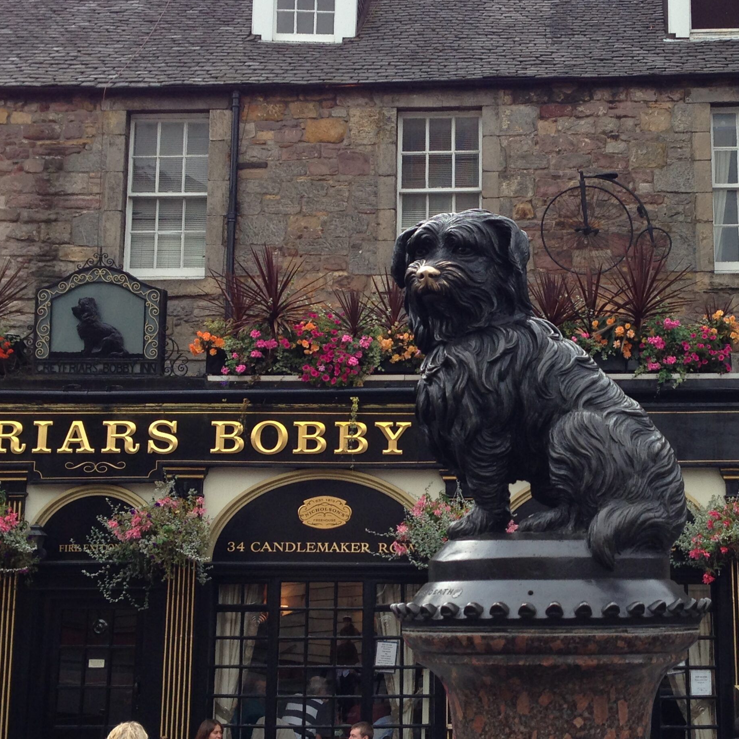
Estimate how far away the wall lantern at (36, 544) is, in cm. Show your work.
Edge pixels: (37, 523), (37, 560)
Actual size ≈ 33.8 cm
Apparent size = 560 − 523 = 37 px
Focal length ≈ 1240 px
Distance = focal length × actual size ÷ apparent size = 1240 × 33.8 ÷ 37 = 1132.8 cm
